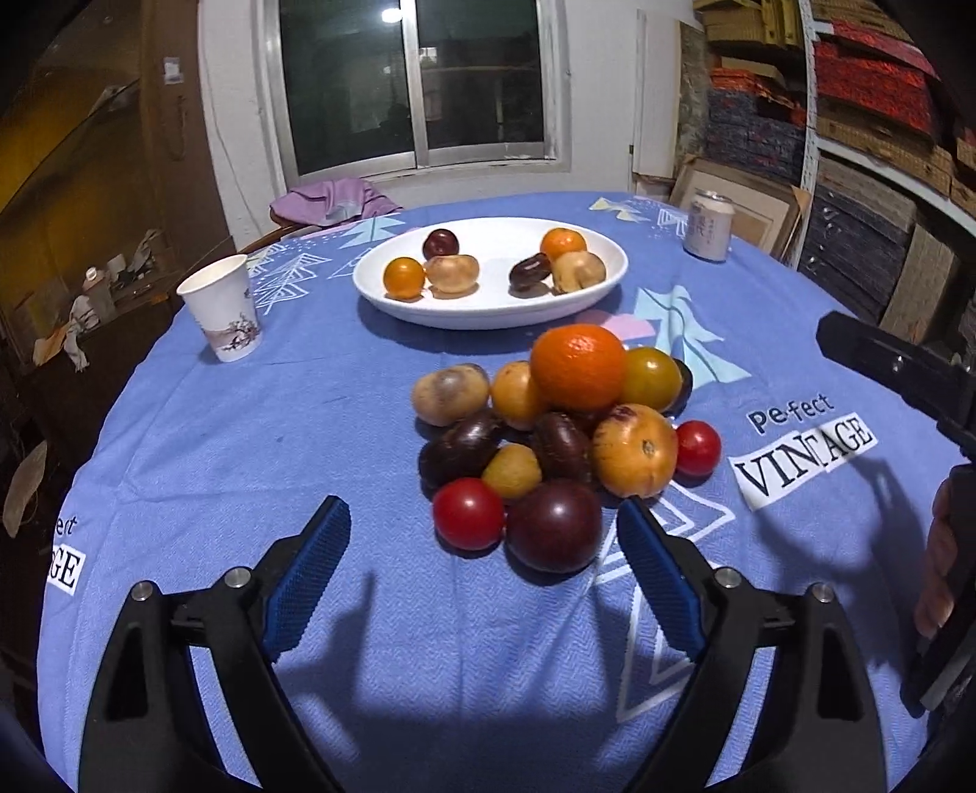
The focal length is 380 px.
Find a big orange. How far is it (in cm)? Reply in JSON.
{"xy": [577, 365], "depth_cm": 15.3}
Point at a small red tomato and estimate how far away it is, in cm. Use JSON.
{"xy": [469, 510], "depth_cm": 14.9}
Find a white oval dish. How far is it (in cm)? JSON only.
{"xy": [499, 243], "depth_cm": 41.6}
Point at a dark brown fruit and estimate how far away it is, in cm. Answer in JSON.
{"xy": [554, 532], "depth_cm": 13.2}
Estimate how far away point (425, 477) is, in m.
0.17
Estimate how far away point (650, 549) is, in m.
0.08
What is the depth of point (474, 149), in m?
1.28
